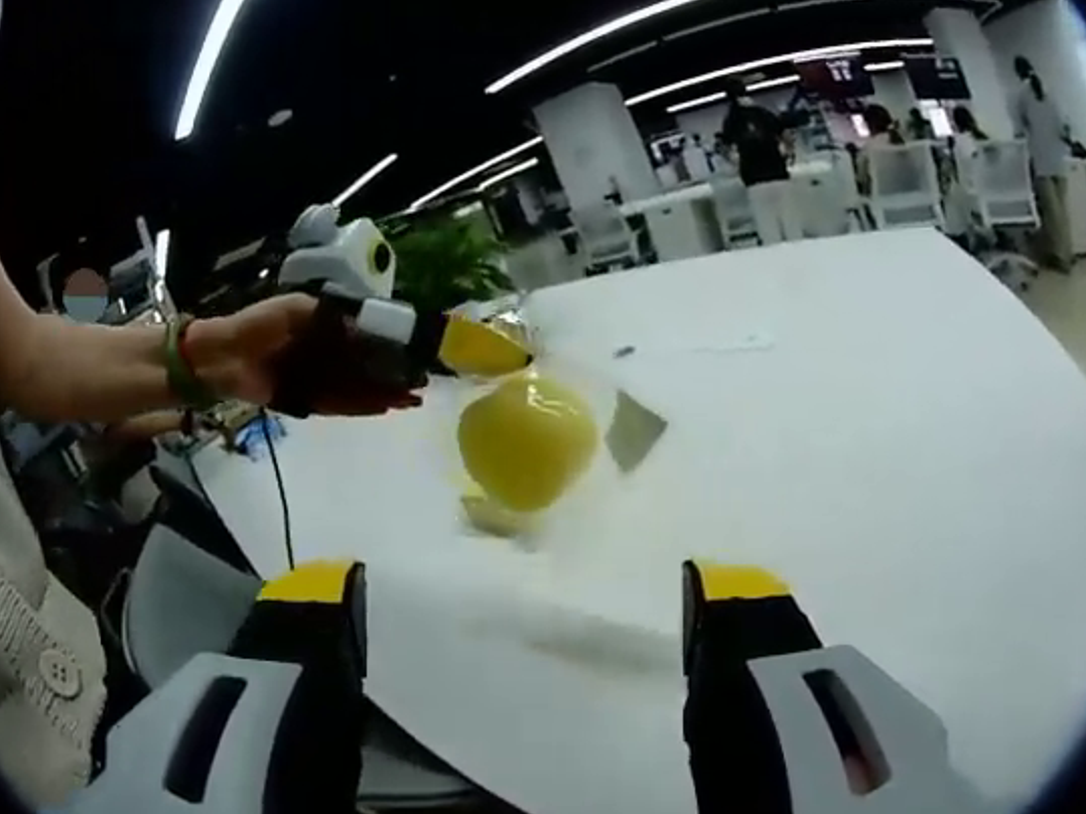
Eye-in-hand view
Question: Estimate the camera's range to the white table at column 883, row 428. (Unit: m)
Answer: 0.294

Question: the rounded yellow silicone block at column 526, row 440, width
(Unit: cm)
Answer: 8.0

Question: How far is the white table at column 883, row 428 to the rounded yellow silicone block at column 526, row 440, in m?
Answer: 0.343

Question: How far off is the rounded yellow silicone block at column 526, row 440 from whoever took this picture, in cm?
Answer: 24.0

